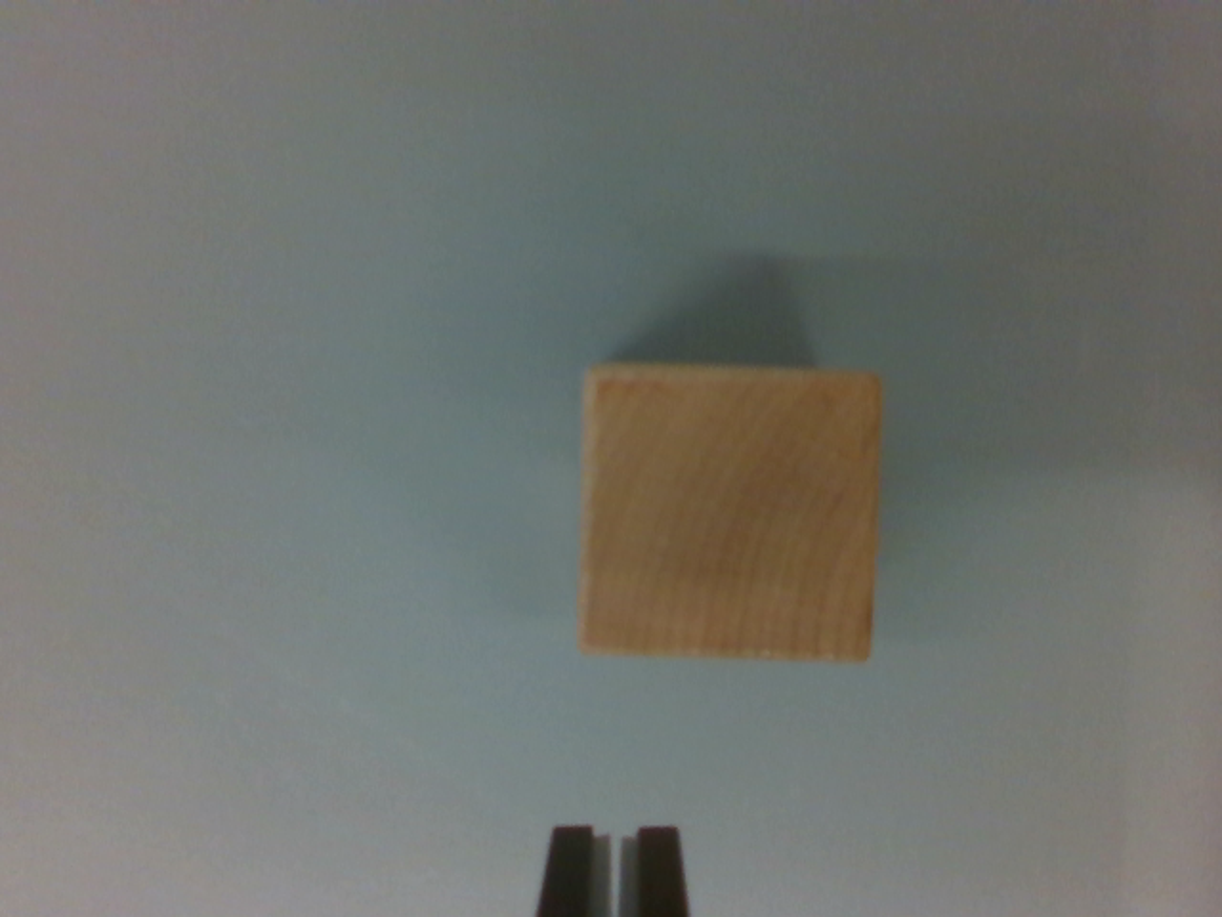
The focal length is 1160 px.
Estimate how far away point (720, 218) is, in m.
0.212
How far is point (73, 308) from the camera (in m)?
0.209
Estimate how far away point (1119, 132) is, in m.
0.213
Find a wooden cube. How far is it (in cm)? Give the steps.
Location: (728, 476)
Opposite edges: (583, 507), (875, 516)
Size in the image = √((875 − 583)² + (516 − 507)²) = 292 px
Real size ≈ 4.3 cm
Depth = focal length × real size ÷ size in the image = 1160 × 4.3 ÷ 292 = 17.1 cm
